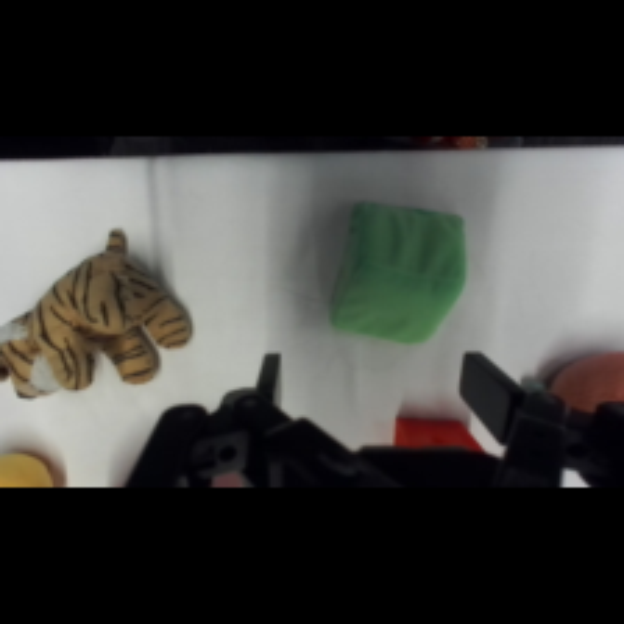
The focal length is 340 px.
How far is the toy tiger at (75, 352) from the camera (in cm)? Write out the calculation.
Real size ≈ 12.1 cm
Edges: (24, 398), (156, 282)
Size in the image = √((156 - 24)² + (398 - 282)²) = 176 px
Depth = focal length · real size / size in the image = 340 · 12.1 / 176 = 23.4 cm
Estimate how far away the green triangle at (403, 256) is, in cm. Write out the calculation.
Real size ≈ 9.1 cm
Edges: (388, 337), (413, 211)
Size in the image = √((413 - 388)² + (337 - 211)²) = 128 px
Depth = focal length · real size / size in the image = 340 · 9.1 / 128 = 24.2 cm
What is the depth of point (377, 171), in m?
0.25
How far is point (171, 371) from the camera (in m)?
0.28
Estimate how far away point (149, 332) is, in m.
0.26
